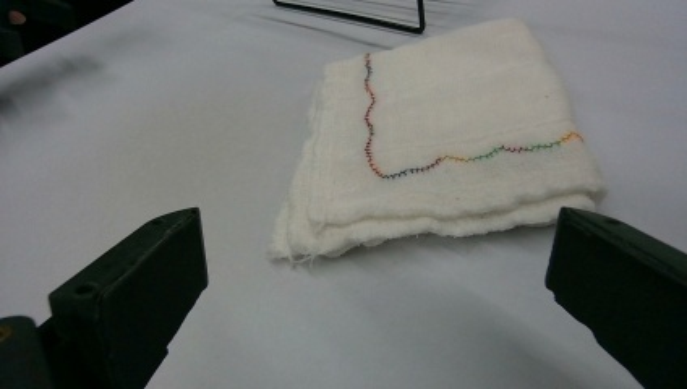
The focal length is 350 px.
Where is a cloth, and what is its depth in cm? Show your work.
Pixel: (441, 146)
Opposite edges: (302, 155), (571, 114)
Span in the image = √((571 - 302)² + (155 - 114)²) = 272 px
Actual span ≈ 13.1 cm
Depth = focal length · actual span / span in the image = 350 · 13.1 / 272 = 16.9 cm
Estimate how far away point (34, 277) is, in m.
0.200
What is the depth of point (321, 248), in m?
0.153
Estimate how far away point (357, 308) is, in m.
0.141
